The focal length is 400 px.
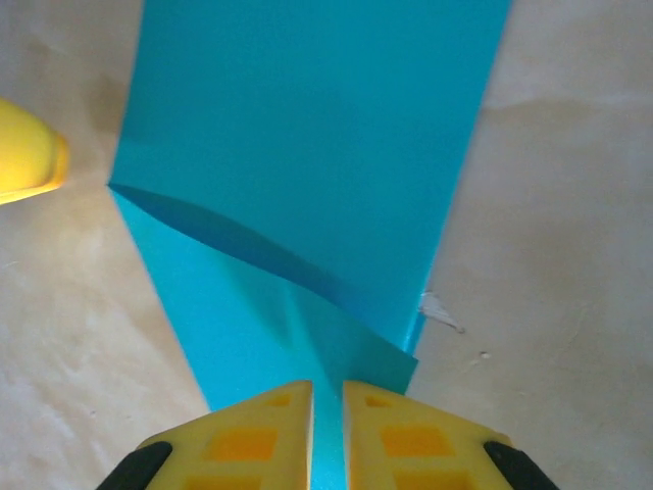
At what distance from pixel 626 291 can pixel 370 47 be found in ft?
0.248

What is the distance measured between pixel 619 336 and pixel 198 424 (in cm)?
8.4

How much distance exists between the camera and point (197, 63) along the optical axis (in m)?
0.110

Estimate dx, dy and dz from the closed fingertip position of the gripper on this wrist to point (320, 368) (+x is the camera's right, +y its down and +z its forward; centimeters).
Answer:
(-0.2, -0.6, 0.7)

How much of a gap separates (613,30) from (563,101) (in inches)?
0.58

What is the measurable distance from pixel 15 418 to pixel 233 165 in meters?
0.140

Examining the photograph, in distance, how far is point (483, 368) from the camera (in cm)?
9.1

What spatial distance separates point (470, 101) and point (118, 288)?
0.381ft

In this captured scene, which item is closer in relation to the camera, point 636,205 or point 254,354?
point 636,205

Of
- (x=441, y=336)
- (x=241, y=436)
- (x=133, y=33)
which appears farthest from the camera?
(x=133, y=33)

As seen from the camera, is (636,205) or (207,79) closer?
(636,205)

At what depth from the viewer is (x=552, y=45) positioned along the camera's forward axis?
0.080 metres

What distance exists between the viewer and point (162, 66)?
114mm

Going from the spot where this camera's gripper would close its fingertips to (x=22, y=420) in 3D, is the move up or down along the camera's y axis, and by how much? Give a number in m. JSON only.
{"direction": "down", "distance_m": 0.031}

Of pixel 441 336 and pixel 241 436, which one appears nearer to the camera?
pixel 241 436

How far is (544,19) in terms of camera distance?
80mm

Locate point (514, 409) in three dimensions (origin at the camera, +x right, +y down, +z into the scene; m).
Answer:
(0.042, 0.036, 0.090)

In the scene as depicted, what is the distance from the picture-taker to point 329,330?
0.100 m

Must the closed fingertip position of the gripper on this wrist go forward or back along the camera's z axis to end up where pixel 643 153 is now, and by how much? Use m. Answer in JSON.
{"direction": "back", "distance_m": 0.017}

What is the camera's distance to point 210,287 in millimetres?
115

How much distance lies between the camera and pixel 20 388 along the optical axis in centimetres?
15.3

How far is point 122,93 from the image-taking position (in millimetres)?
120

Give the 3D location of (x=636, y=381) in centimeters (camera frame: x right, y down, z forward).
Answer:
(6.3, 2.7, 8.1)

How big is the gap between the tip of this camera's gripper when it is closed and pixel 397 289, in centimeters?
3.1

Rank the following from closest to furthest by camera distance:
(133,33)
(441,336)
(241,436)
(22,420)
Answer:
(241,436) → (441,336) → (133,33) → (22,420)

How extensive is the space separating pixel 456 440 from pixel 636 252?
5.2 centimetres

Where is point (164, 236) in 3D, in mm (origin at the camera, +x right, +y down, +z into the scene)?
(-48, -4, 119)
